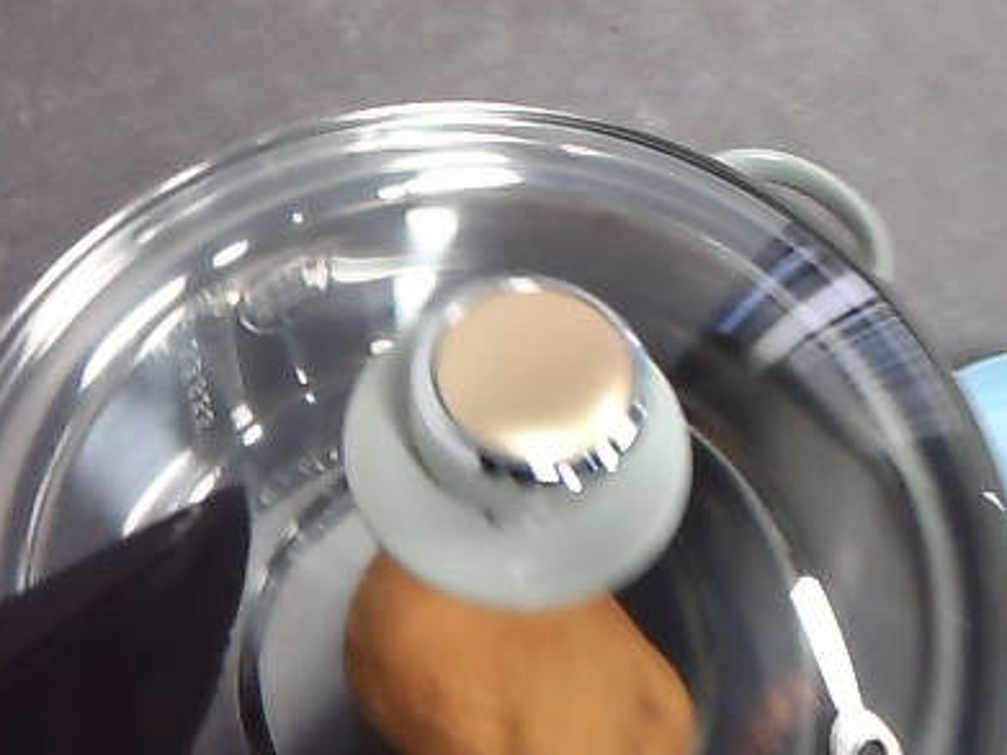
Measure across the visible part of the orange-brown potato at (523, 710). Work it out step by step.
True size ≈ 9.0 cm
Opposite edges: (349, 678), (699, 743)
Apparent size = √((699 − 349)² + (743 − 678)²) = 356 px
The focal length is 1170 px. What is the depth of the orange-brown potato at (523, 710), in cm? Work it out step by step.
Depth = focal length × true size / apparent size = 1170 × 9.0 / 356 = 29.6 cm
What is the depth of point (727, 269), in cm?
34.2
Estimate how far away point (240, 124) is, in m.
0.500
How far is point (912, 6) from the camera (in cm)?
63.0
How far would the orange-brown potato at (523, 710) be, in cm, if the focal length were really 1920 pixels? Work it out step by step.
Depth = focal length × true size / apparent size = 1920 × 9.0 / 356 = 48.5 cm
